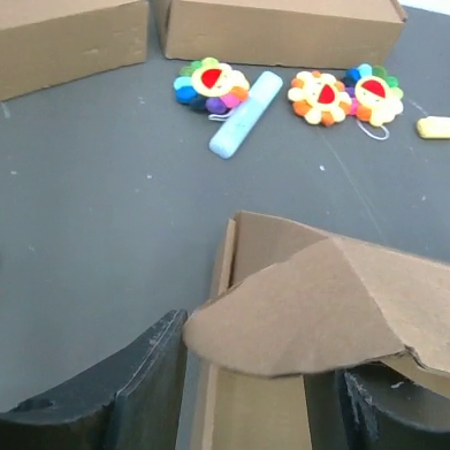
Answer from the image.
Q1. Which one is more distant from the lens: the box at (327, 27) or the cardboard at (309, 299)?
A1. the box

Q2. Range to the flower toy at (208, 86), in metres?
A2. about 0.422 metres

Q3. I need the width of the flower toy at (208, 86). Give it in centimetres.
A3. about 6.8 centimetres

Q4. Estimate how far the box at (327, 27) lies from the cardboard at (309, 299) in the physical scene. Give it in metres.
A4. about 0.434 metres

